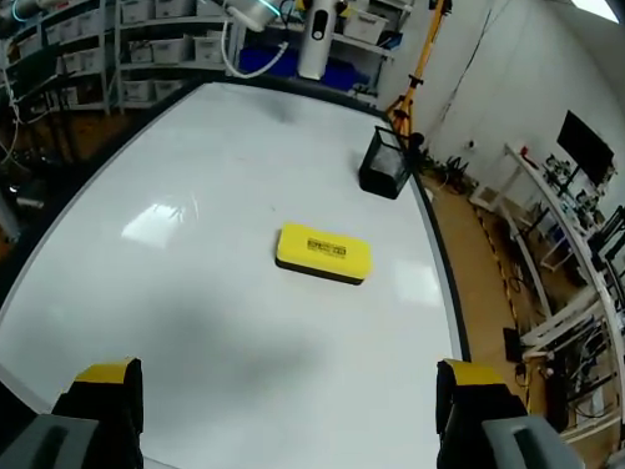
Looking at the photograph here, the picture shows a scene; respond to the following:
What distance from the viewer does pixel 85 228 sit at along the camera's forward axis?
25.5 cm

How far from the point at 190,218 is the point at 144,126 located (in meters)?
0.322

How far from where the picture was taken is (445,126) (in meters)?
2.366

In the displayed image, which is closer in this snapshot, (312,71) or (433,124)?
(312,71)

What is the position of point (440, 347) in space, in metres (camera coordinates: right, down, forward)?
(0.162, 0.136, 0.277)

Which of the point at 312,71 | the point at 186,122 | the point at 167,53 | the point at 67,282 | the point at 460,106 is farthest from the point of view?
the point at 460,106

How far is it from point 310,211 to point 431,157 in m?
2.714

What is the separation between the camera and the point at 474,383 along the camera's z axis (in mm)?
64

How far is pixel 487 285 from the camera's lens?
1580 mm

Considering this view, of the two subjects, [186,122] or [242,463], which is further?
[186,122]

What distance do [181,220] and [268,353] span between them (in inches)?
7.88

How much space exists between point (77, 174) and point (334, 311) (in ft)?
1.560

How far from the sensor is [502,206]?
2197 millimetres

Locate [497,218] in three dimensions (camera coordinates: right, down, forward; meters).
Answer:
(1.983, -0.197, 2.310)

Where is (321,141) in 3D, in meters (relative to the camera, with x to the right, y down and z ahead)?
(0.021, -0.199, 0.540)

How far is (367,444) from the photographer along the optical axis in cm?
18.6

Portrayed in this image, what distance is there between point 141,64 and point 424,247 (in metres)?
2.549

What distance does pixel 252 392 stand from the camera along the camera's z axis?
0.653ft

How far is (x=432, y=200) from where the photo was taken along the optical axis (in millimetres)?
2094

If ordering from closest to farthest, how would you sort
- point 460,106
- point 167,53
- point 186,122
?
1. point 186,122
2. point 167,53
3. point 460,106

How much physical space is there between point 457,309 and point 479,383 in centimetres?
30.7

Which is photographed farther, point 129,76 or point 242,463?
point 129,76

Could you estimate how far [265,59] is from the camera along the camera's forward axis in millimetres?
1598
